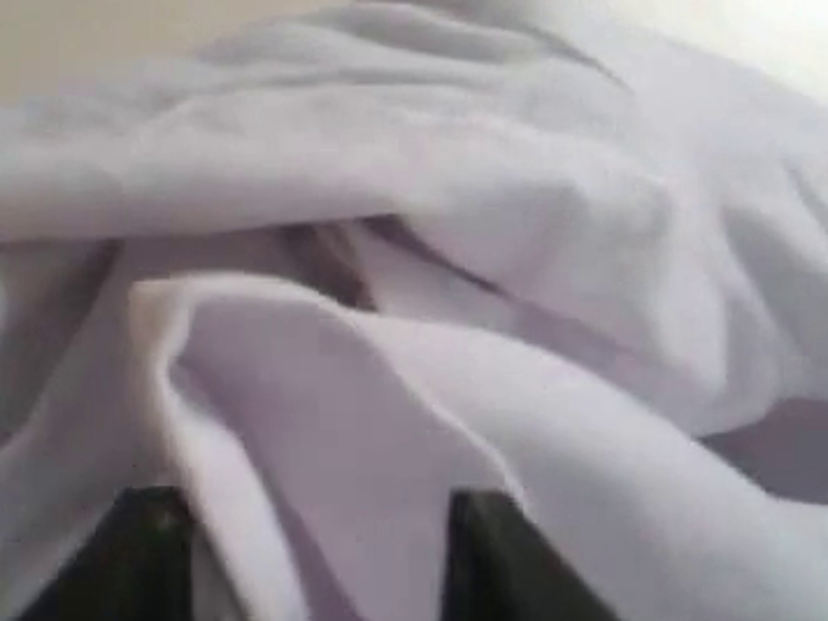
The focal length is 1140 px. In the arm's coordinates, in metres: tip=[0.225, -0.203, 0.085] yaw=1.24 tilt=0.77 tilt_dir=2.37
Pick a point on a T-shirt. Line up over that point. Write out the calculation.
T-shirt: pixel (505, 226)
Going straight down, the gripper lands at: (105, 605)
Offset right in the image: about 0.045 m
Offset up in the image: about 0.057 m
Image right, in the arm's axes = (cos(yaw), sin(yaw)) = (cos(1.24), sin(1.24)) = (0.325, 0.946)
Image up, in the arm's axes = (-sin(yaw), cos(yaw)) = (-0.946, 0.325)
Move = offset right * image right + offset up * image up = 0.045 * (0.325, 0.946) + 0.057 * (-0.946, 0.325) = (-0.039, 0.061) m
New position = tip + move = (0.225, -0.203) + (-0.039, 0.061) = (0.186, -0.142) m
Distance to move = sqrt((-0.039)^2 + 0.061^2) = 0.072 m
Lined up before the move (within 0.02 m)? 0.072 >= 0.02, so no
